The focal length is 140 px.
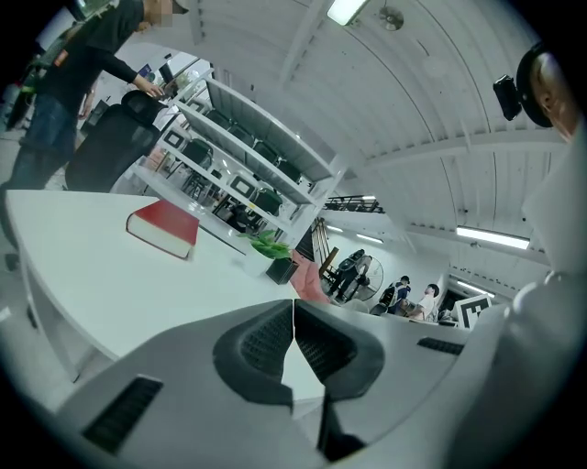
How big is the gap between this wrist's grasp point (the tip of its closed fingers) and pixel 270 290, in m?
0.449

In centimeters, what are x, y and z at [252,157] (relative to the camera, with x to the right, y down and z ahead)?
(-45.6, -80.1, 138.8)

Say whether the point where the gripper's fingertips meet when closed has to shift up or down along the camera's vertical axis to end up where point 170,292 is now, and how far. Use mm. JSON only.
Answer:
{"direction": "down", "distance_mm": 66}

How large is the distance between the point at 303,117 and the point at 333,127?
0.556 metres

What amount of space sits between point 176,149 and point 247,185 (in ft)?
2.798

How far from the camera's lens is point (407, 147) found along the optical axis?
1563 millimetres

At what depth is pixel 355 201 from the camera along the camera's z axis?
593.4cm

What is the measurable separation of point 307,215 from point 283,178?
26.80 inches

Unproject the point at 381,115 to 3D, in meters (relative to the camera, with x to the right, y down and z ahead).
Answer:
(1.199, -1.591, 1.418)

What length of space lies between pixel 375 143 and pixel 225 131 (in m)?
2.232

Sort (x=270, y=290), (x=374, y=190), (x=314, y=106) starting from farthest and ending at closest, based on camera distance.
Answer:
(x=374, y=190) > (x=314, y=106) > (x=270, y=290)

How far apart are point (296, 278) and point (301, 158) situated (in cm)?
168.0

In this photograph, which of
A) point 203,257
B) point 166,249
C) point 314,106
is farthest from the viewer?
point 314,106

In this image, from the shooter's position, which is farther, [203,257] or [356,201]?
[356,201]

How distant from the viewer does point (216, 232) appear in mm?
1393

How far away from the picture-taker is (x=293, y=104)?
193.7cm

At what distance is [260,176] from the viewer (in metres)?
1.882

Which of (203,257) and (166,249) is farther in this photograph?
(203,257)

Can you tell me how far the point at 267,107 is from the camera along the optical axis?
7.221 feet

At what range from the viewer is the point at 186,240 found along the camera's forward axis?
0.313 m

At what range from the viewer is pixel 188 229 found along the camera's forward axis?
0.372 metres

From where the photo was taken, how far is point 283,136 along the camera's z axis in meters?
1.460

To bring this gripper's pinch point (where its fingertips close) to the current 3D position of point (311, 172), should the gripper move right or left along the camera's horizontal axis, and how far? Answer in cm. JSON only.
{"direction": "right", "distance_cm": 23.5}

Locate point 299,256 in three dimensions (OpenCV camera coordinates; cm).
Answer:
(7.6, 40.7, 209.2)

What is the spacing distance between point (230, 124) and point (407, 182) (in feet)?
9.732

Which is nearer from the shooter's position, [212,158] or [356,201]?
[212,158]

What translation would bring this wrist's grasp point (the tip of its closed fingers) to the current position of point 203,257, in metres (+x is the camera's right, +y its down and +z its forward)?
(-0.303, 0.036, 0.290)
